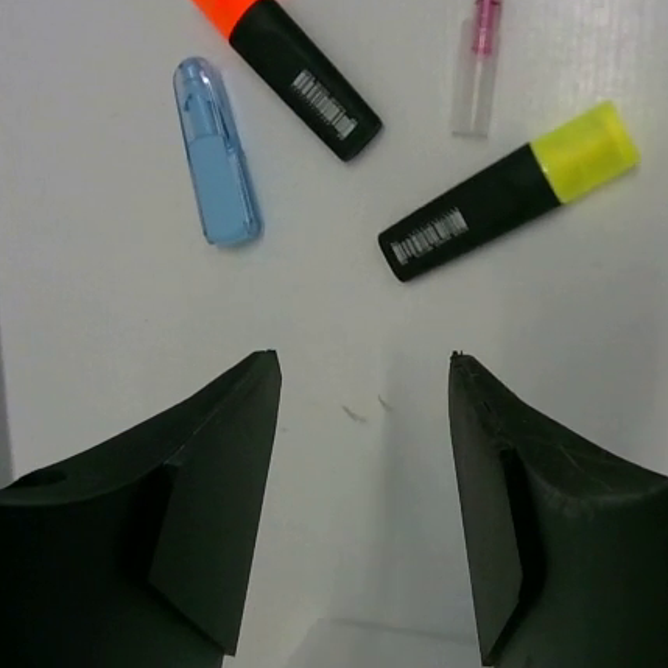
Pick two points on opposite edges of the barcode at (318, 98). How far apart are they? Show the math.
True size ≈ 3.2 cm
Edge pixels: (297, 75), (351, 132)
Size in the image = √((351 - 297)² + (132 - 75)²) = 79 px
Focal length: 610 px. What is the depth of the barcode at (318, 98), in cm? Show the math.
Distance from the camera = focal length × true size / size in the image = 610 × 3.2 / 79 = 24.7 cm
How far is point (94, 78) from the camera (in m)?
0.298
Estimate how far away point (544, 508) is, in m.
0.061
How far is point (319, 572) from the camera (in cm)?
30.0
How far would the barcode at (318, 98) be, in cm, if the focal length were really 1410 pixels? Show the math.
Distance from the camera = focal length × true size / size in the image = 1410 × 3.2 / 79 = 57.1 cm
